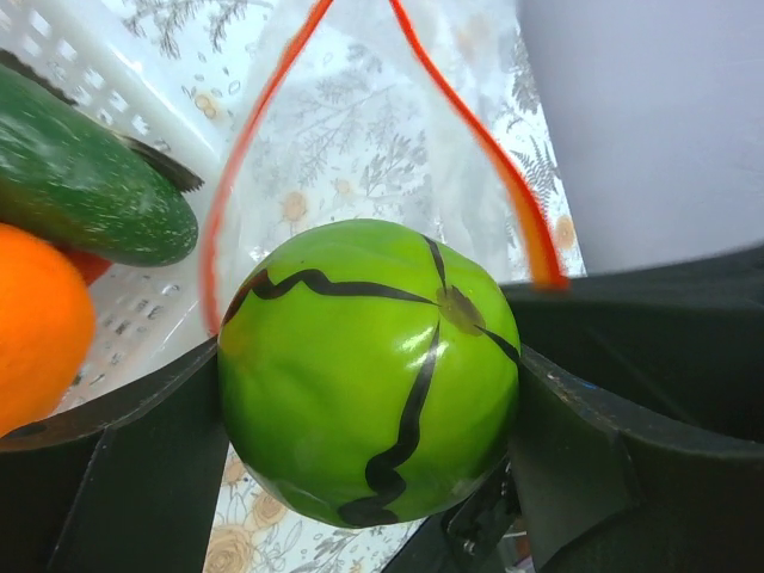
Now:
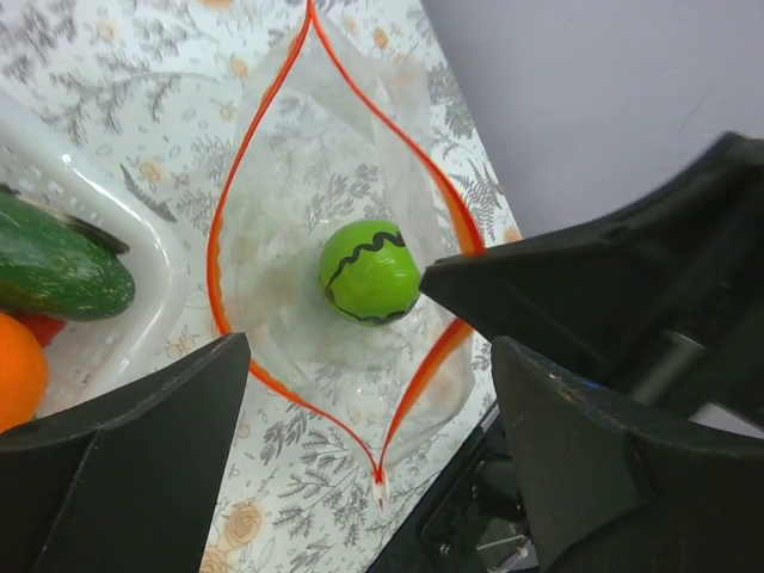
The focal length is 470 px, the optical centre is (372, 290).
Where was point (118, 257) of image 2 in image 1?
[183, 194]
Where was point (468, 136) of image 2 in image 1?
[533, 111]
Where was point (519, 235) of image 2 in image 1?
[572, 225]
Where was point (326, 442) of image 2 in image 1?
hidden
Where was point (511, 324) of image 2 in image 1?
moved
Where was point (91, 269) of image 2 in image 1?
[155, 204]
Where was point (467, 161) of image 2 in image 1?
[529, 139]
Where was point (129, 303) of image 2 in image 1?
[190, 251]
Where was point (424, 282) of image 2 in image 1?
moved
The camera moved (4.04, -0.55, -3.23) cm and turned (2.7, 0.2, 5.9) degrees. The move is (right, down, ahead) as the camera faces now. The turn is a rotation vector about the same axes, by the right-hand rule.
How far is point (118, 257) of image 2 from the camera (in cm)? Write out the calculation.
Same point in image 1: (183, 194)
Lens distortion: small
Corrected for the turn = (183, 194) rotated by (-2.7, -0.2, -5.9) degrees = (175, 237)
Parallax in x = 175 − 118 = 57 px
Pixels from centre = 175 − 372 = -197 px
Depth = (focal length × move right − pixels from centre × move ahead) ÷ parallax = (470 × 4.04 − (-197) × (-3.23)) ÷ 57 = (1898.8 − 636.31) ÷ 57 = 1262.49 ÷ 57 = 22.1 cm
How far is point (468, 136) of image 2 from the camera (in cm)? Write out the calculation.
Same point in image 1: (533, 111)
Lens distortion: small
Corrected for the turn = (533, 111) rotated by (-2.7, -0.2, -5.9) degrees = (511, 121)
Parallax in x = 511 − 468 = 43 px
Pixels from centre = 511 − 372 = 139 px
Depth = (focal length × move right − pixels from centre × move ahead) ÷ parallax = (470 × 4.04 − 139 × (-3.23)) ÷ 43 = (1898.8 − (-448.97)) ÷ 43 = 2347.77 ÷ 43 = 54.6 cm
